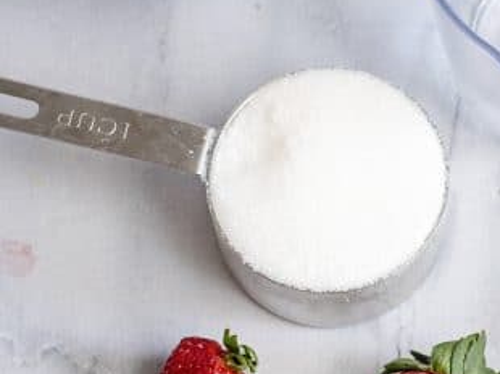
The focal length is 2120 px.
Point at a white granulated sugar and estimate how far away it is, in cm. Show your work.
Pixel: (328, 179)
Opposite edges: (210, 197), (444, 163)
Apparent size = sqrt((444 - 210)**2 + (197 - 163)**2) = 236 px
Real size ~ 7.9 cm
Distance = focal length * real size / apparent size = 2120 * 7.9 / 236 = 71.0 cm
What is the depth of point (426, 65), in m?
0.759
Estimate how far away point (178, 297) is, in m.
0.735
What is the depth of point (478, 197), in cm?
74.6
